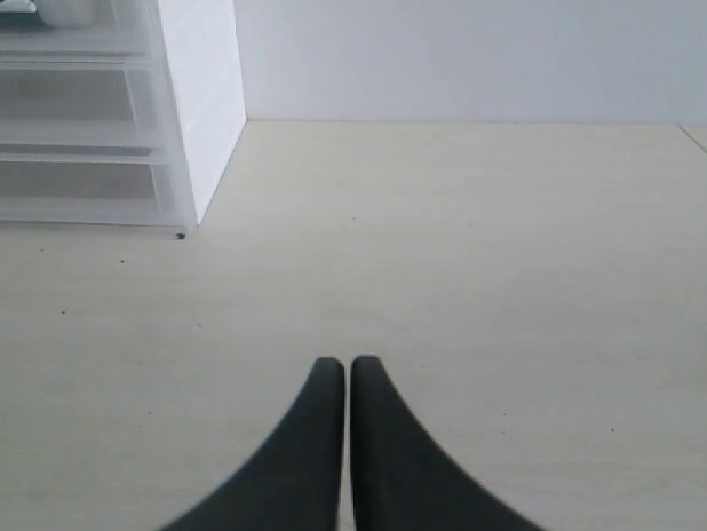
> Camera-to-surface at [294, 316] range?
39.7 cm
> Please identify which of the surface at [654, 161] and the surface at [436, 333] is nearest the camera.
The surface at [436, 333]
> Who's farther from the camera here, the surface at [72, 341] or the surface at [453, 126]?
The surface at [453, 126]
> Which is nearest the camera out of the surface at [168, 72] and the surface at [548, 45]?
The surface at [168, 72]
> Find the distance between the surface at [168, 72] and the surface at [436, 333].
26.6 cm
